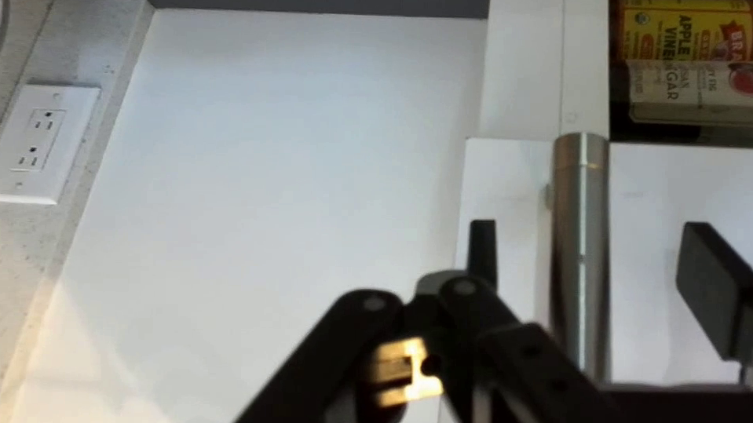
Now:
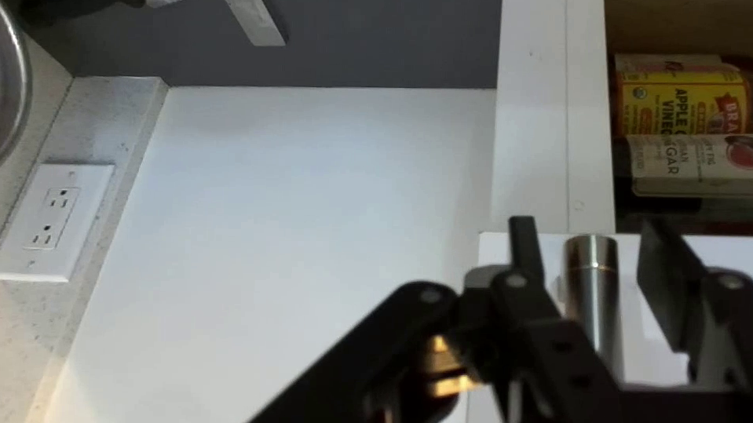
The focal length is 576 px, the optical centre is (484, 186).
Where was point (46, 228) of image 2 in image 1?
[32, 150]
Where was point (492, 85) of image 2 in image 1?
[490, 15]
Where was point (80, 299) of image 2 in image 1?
[69, 222]
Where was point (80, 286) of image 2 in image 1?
[69, 208]
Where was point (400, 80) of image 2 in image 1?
[395, 6]
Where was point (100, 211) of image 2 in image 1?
[87, 134]
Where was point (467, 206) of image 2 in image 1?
[461, 138]
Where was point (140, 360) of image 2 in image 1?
[132, 283]
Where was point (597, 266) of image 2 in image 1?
[587, 164]
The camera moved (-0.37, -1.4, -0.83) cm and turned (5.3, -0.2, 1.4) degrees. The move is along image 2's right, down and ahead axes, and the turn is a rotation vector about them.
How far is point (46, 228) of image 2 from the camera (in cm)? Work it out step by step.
Same point in image 1: (32, 150)
Lens distortion: small
Corrected for the turn = (32, 150) rotated by (-5.3, 0.2, -1.4) degrees = (35, 214)
Disparity in y = 214 − 228 = -14 px
Pixels from centre = 214 − 186 = 28 px
Depth = (focal length × move down − pixels from centre × move ahead) ÷ disparity = (576 × (-1.4) − 28 × (-0.83)) ÷ (-14) = (-806.4 − (-23.24)) ÷ (-14) = -783.16 ÷ (-14) = 55.9 cm
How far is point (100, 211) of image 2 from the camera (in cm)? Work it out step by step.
Same point in image 1: (87, 134)
Lens distortion: small
Corrected for the turn = (87, 134) rotated by (-5.3, 0.2, -1.4) degrees = (91, 197)
Disparity in y = 197 − 211 = -14 px
Pixels from centre = 197 − 186 = 11 px
Depth = (focal length × move down − pixels from centre × move ahead) ÷ disparity = (576 × (-1.4) − 11 × (-0.83)) ÷ (-14) = (-806.4 − (-9.13)) ÷ (-14) = -797.27 ÷ (-14) = 56.9 cm
